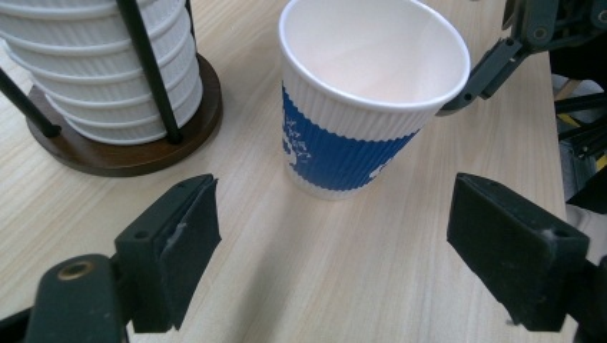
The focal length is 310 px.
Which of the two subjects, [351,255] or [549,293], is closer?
[549,293]

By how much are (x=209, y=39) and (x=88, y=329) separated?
0.789 ft

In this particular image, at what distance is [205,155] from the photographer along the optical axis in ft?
0.618

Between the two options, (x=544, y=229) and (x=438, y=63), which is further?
(x=438, y=63)

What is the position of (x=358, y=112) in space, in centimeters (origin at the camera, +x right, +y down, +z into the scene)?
(1.9, -2.1, 10.9)

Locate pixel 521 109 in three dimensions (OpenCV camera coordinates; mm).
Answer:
(186, -54, 263)

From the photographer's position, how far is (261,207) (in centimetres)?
17.6

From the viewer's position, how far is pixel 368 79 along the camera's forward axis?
167 mm

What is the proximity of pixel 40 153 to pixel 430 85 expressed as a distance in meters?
0.208

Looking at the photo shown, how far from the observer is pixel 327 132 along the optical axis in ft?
0.408

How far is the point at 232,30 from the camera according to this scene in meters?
0.256

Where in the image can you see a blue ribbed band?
[351,143]

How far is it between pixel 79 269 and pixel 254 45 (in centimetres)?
22.6

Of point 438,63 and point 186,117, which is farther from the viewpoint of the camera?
point 186,117

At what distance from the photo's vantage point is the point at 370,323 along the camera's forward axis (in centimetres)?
15.3

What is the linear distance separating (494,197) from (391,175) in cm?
13.1

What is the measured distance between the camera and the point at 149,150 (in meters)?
0.172

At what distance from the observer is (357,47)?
0.159m
